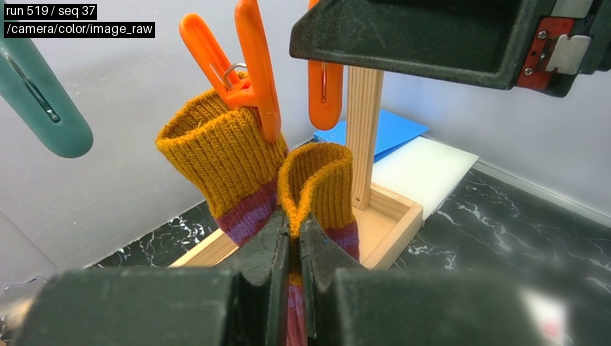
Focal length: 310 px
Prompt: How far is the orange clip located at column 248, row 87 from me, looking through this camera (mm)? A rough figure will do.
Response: 130 mm

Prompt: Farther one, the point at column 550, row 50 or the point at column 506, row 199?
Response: the point at column 506, row 199

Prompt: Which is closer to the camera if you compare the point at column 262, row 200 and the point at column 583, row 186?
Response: the point at column 262, row 200

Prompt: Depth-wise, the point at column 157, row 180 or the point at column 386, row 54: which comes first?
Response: the point at column 386, row 54

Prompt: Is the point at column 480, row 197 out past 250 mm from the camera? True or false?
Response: true

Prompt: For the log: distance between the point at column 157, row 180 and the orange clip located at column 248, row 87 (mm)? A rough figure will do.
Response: 505 mm

